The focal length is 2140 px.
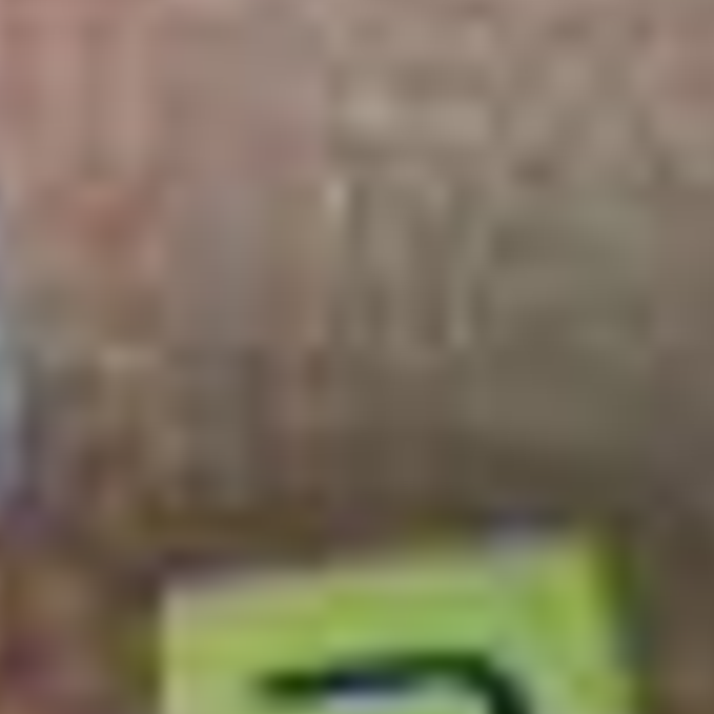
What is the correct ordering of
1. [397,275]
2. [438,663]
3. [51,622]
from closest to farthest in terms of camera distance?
[438,663] → [51,622] → [397,275]

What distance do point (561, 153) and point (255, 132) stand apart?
34mm

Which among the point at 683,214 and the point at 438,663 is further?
the point at 683,214

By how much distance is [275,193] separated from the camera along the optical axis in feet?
0.769

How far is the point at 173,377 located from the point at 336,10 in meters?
0.053

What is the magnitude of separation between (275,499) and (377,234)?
0.112 ft

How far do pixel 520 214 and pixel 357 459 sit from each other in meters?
0.035

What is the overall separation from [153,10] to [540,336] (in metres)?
0.064

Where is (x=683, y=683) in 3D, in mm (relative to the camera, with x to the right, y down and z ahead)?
(30, 30, 197)

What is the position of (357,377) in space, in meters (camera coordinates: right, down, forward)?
(0.000, 0.002, 0.220)

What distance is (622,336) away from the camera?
0.221 metres

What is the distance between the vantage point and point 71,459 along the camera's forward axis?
0.216 m

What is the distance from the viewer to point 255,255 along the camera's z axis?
0.230m

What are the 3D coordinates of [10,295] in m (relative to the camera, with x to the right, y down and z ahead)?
(-0.036, -0.006, 0.229)

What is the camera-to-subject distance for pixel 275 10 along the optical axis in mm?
250

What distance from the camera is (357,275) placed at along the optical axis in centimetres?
22.7

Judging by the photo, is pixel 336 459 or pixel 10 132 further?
pixel 10 132

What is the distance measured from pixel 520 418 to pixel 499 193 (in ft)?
0.096

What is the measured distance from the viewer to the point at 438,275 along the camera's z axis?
0.227 metres

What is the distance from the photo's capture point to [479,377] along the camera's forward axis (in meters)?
0.219

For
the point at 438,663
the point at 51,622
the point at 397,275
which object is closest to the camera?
the point at 438,663

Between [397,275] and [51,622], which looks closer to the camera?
[51,622]

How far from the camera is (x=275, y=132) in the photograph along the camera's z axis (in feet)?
0.786
